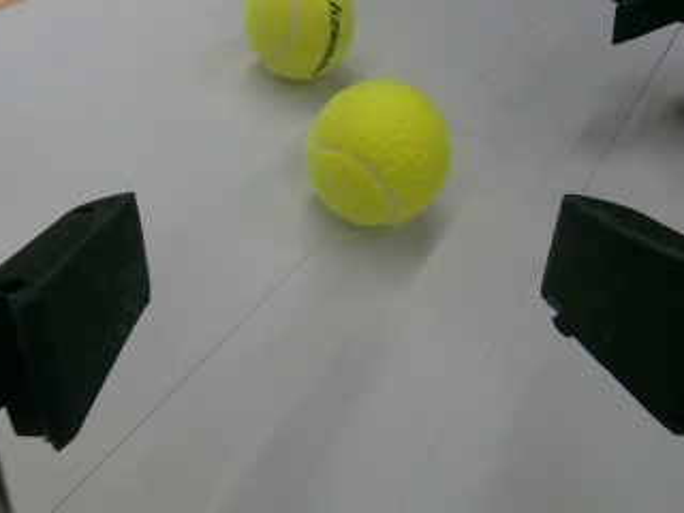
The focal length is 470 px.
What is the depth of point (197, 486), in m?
0.16
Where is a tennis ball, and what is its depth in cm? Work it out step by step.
Location: (298, 28)
Edge pixels: (249, 40), (351, 40)
Span in pixels = 351 − 249 = 102 px
Actual span ≈ 6.1 cm
Distance = focal length × actual span ÷ span in pixels = 470 × 6.1 ÷ 102 = 28.1 cm
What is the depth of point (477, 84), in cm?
31.9
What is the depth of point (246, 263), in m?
0.22
